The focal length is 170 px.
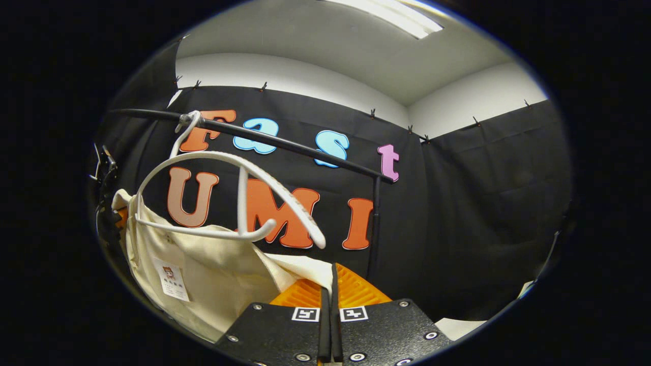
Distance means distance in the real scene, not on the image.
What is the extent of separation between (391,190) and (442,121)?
55.56 inches

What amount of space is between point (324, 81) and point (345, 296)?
7.193ft

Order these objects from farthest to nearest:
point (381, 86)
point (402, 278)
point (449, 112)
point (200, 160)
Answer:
1. point (381, 86)
2. point (449, 112)
3. point (402, 278)
4. point (200, 160)

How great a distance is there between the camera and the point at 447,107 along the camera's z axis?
52.55 inches

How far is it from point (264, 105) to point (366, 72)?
5.659 ft

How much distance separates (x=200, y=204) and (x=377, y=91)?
252.3cm

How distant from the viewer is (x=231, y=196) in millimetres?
665

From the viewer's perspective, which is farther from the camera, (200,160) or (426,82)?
(426,82)

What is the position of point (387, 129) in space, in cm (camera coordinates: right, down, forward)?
(44.3, -47.1, 106.1)

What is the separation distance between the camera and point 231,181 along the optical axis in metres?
0.677

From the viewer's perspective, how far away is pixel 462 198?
796 millimetres

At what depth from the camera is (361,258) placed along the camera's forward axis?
0.792 m

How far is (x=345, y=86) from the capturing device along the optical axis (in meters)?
1.716

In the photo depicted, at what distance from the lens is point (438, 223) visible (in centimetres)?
89.9

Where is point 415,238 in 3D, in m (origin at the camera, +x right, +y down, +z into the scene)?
(0.589, 0.389, 0.914)

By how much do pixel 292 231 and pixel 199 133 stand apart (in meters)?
0.766

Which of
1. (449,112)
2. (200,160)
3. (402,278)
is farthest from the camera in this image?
(449,112)

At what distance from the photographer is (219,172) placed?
66.3 centimetres

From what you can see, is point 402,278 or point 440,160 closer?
point 402,278

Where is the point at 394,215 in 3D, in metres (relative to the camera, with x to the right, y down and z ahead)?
(0.405, 0.196, 0.897)

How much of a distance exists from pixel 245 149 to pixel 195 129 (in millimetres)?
353

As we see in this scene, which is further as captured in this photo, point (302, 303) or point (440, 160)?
point (440, 160)

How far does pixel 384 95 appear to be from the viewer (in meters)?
1.964
